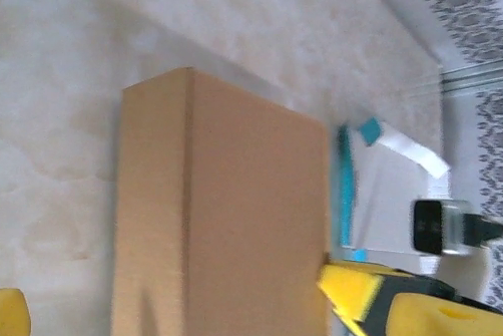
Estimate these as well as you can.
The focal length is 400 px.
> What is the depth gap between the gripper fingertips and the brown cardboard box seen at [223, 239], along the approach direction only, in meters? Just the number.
0.093
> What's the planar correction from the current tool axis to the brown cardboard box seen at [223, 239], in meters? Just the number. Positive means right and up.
0.008, -0.047
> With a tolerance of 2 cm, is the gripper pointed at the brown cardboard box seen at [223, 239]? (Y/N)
N
